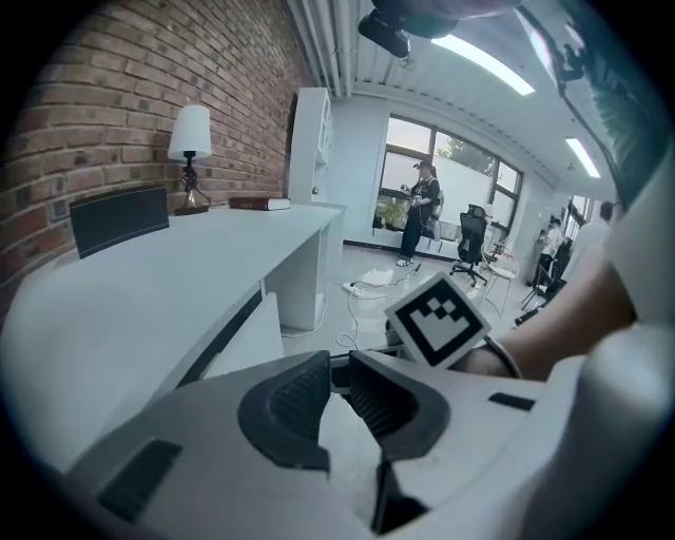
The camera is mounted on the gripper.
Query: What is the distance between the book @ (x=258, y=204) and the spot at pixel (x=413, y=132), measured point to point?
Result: Close to 3312 millimeters.
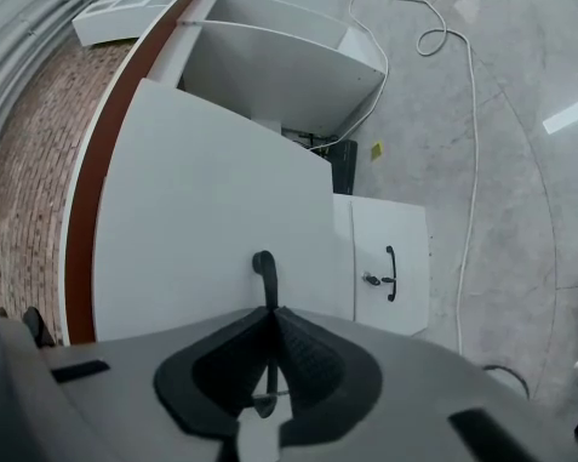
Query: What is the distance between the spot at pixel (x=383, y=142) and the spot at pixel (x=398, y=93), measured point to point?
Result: Close to 176 millimeters.
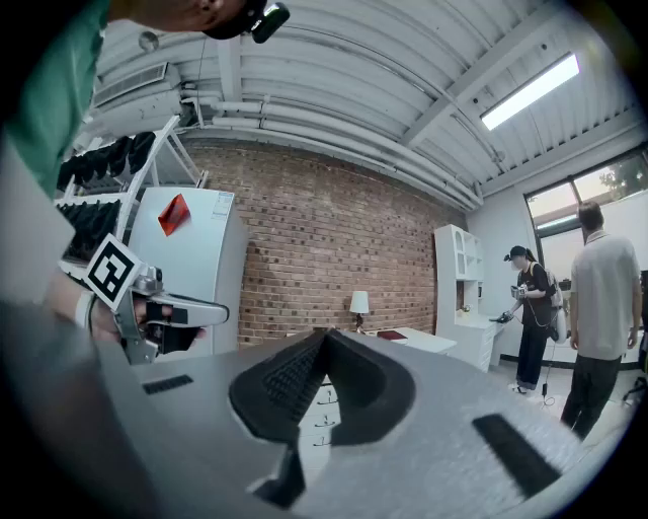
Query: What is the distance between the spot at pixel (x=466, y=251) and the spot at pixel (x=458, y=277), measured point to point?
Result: Close to 449 millimeters.
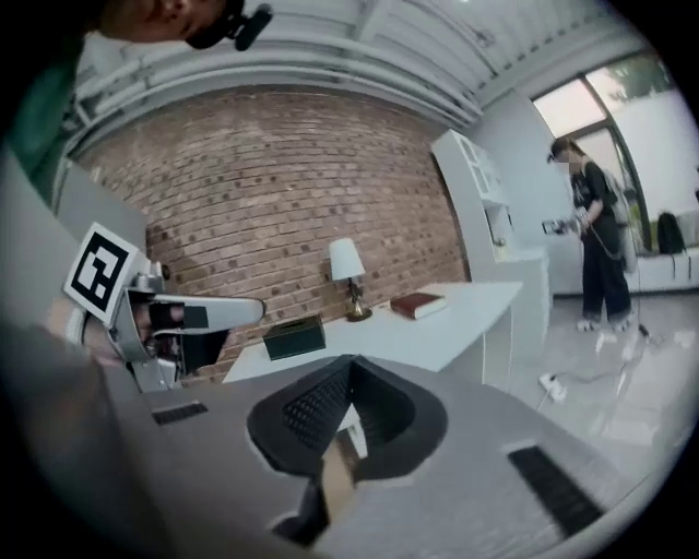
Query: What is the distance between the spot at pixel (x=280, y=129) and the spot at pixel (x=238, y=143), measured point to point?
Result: Close to 276 millimeters.
